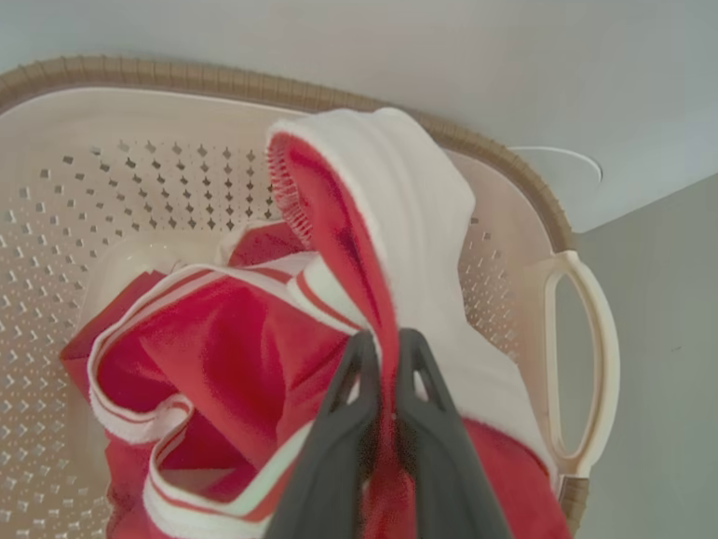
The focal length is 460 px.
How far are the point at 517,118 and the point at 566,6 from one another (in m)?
0.084

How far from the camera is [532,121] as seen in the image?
27.5 cm

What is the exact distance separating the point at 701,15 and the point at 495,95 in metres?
0.097

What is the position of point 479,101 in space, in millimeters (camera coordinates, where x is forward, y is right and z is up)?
(256, 69, 94)

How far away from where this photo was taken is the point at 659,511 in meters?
0.389

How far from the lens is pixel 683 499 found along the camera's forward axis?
1.310 feet

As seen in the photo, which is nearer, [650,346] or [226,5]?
[226,5]

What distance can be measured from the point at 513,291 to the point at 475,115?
10.9cm

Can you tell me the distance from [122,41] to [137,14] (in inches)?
0.82

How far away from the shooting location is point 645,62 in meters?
0.220

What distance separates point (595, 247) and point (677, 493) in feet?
0.837

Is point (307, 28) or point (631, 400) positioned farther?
point (631, 400)

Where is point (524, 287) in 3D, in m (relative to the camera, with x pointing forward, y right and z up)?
(0.226, 0.086, -0.010)

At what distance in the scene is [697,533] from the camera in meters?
0.392

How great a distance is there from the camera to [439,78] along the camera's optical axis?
23.9 cm

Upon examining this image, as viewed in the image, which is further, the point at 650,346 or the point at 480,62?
the point at 650,346

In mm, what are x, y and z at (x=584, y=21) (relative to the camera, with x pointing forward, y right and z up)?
(197, 100, 109)

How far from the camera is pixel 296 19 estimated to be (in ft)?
0.673

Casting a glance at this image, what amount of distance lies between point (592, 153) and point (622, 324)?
0.207m

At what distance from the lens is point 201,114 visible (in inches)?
9.77

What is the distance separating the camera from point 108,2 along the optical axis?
19.8cm
